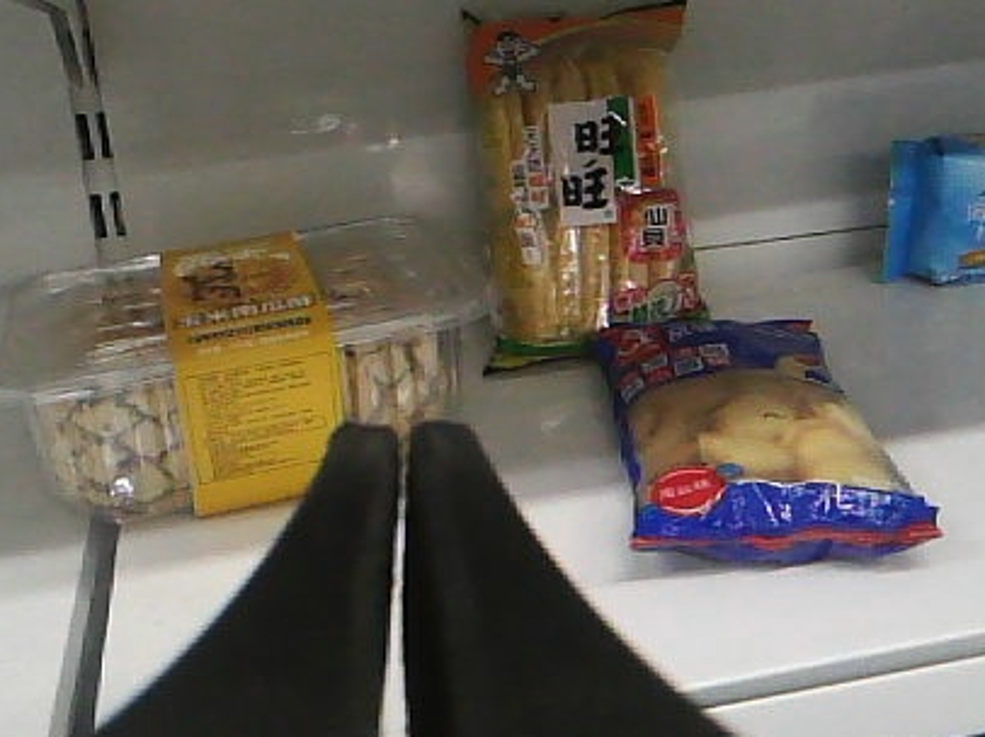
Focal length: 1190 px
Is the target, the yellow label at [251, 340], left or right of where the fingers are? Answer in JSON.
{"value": "left"}

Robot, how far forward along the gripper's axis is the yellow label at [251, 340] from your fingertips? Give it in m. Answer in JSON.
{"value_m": 0.368}

